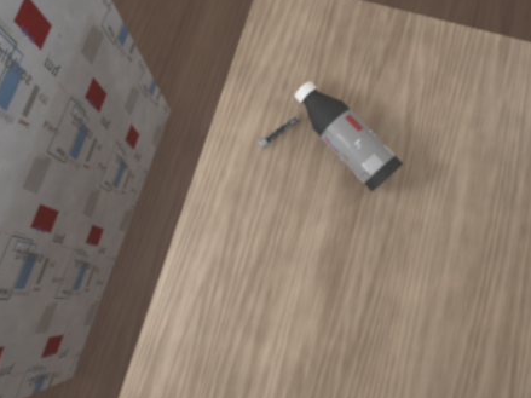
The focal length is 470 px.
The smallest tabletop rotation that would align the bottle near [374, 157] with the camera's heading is 39°.
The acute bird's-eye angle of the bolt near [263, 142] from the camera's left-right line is 36°.
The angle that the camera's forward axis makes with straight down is 11°.
